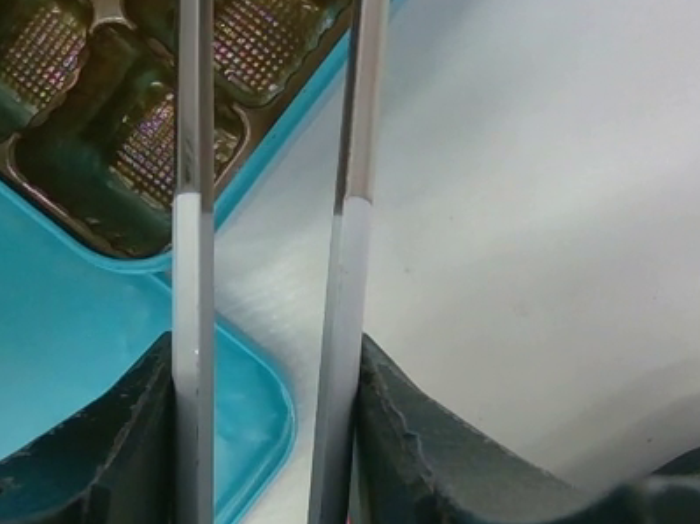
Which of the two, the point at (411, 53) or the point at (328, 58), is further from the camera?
point at (411, 53)
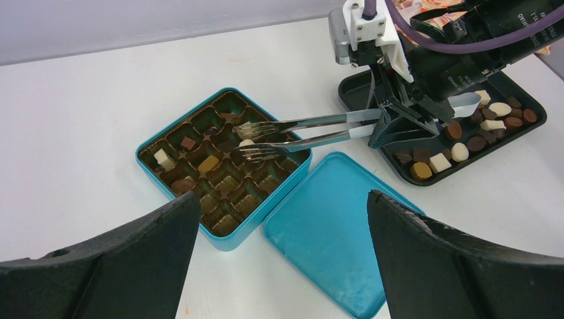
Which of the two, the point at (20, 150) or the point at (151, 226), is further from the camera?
point at (20, 150)
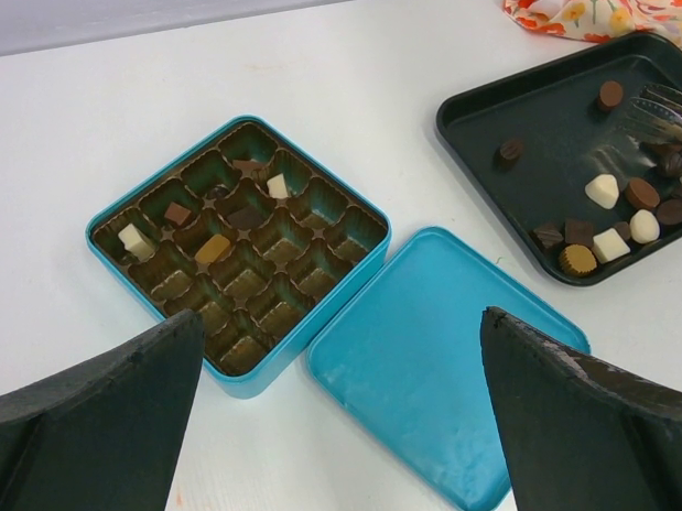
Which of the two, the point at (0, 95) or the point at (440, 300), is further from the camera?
point at (0, 95)
